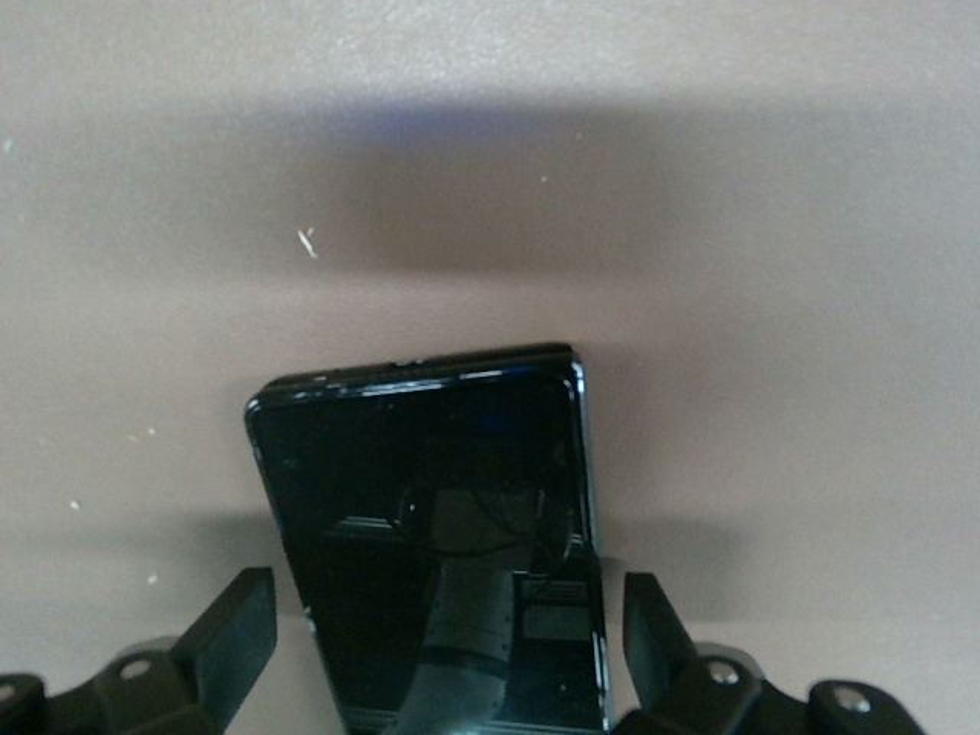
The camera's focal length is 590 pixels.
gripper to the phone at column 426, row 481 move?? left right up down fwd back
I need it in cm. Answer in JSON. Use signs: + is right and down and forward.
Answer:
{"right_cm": -0.4, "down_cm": -4.0, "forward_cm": -3.4}
